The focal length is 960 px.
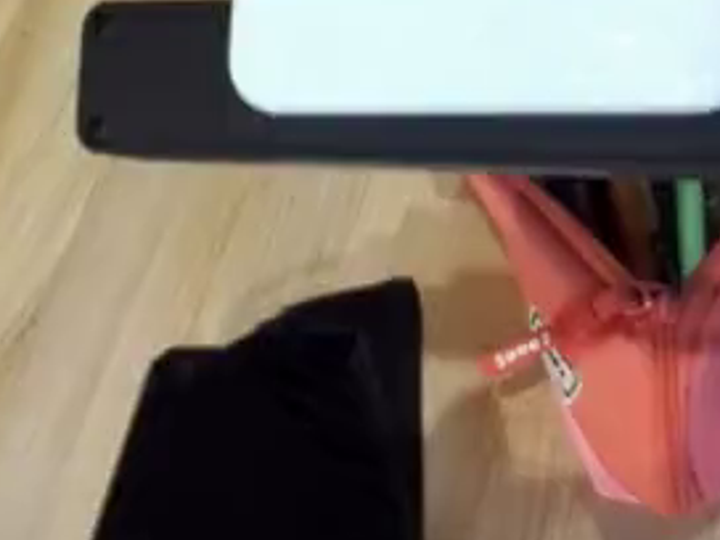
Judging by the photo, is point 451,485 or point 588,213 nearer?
point 588,213

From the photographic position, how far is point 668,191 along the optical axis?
0.378m

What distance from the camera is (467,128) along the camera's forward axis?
144mm

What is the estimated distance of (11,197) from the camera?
49.8 cm

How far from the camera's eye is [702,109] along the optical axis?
0.430 ft

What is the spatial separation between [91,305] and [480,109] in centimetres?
35.9

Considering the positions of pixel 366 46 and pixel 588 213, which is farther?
pixel 588 213

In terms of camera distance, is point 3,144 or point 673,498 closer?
point 673,498

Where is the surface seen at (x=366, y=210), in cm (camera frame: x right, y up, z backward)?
(0.4, 2.8, -44.7)

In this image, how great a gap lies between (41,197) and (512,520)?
28.0cm

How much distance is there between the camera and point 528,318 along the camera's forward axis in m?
0.414

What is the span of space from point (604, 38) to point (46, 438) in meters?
0.381

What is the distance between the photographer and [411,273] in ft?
1.419

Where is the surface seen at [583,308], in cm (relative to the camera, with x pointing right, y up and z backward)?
(7.8, -1.3, -33.2)

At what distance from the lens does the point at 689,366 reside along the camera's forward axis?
31.3cm

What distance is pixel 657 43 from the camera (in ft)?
0.431

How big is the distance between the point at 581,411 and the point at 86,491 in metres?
0.226

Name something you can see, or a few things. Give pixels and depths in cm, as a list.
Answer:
- bag (676, 387): 31.4 cm
